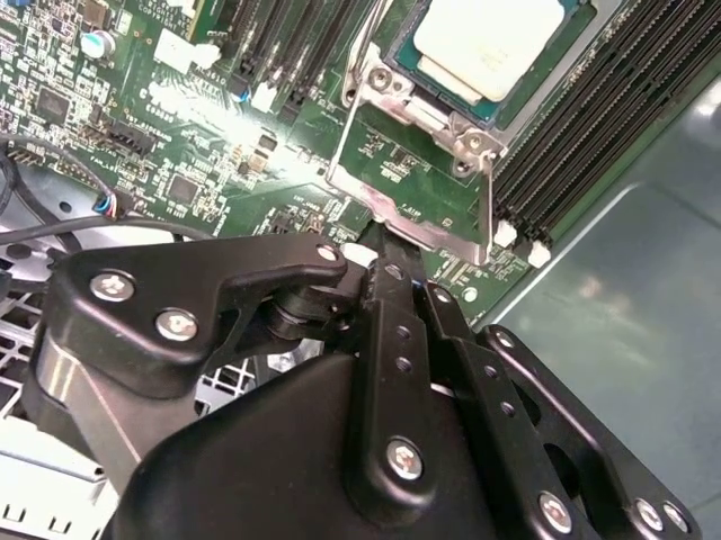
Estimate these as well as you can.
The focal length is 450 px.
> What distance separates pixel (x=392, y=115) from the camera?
18.1 cm.
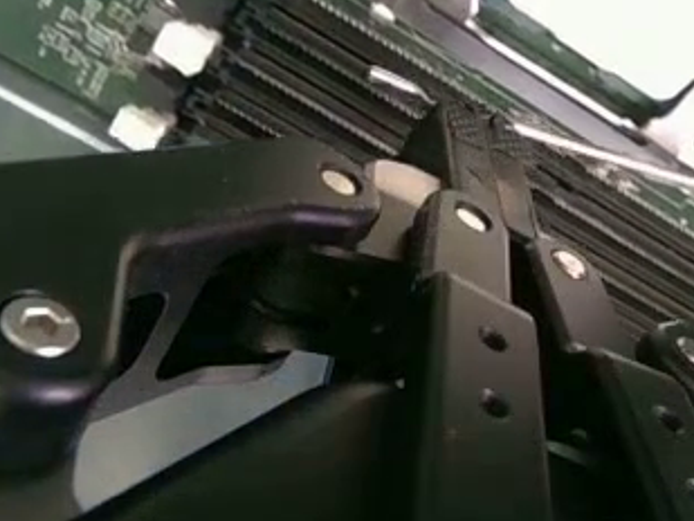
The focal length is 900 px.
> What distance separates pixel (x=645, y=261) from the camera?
18.9 cm.
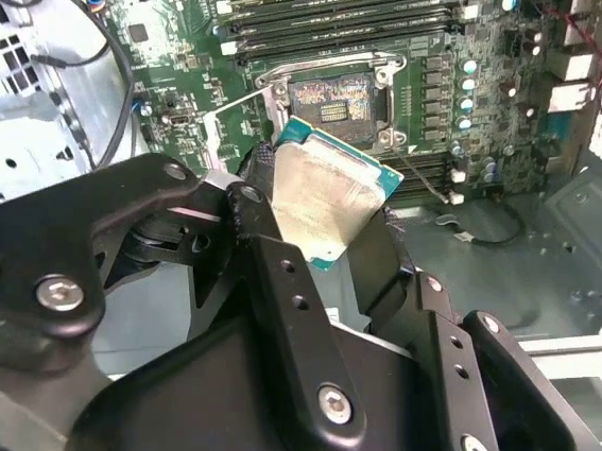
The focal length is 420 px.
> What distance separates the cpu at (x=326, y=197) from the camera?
14.8 cm.
